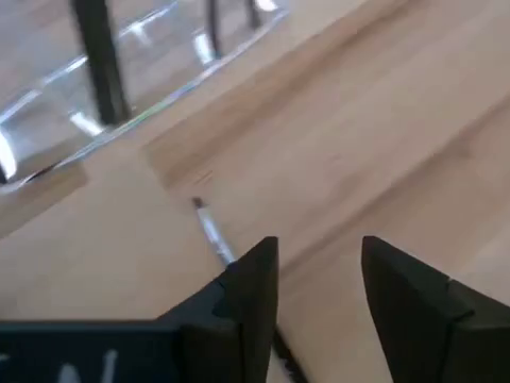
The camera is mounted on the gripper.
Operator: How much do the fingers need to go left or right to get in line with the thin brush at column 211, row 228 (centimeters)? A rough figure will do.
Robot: 5 centimeters to the left.
